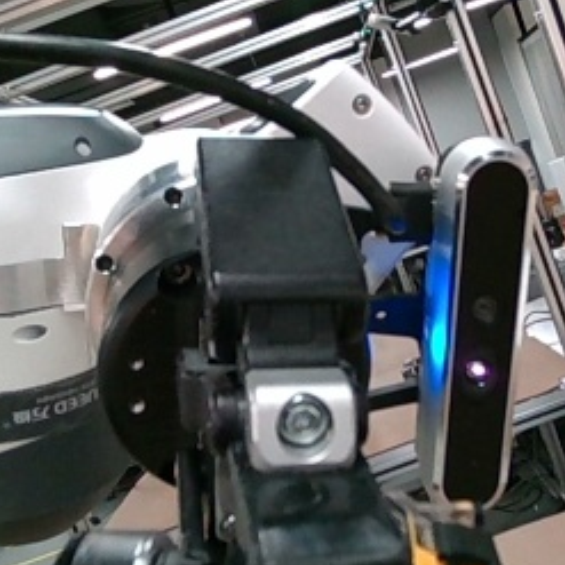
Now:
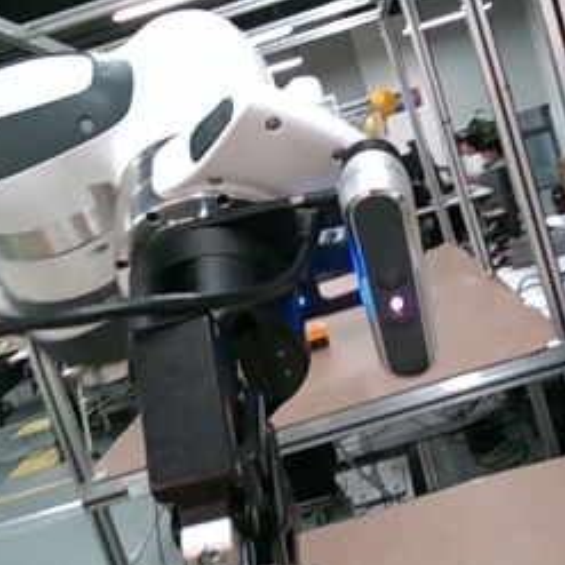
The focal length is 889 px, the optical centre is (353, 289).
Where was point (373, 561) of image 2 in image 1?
out of view
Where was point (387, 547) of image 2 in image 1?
out of view
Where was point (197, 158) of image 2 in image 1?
moved
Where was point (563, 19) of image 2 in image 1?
out of view
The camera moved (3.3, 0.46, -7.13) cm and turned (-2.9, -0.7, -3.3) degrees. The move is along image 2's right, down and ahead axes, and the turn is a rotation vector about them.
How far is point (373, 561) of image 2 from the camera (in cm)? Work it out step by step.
Match in image 1: out of view, so can't triangulate
Estimated depth ~ 122.3 cm
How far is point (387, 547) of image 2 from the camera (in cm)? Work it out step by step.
Match in image 1: out of view, so can't triangulate
Estimated depth ~ 125.2 cm
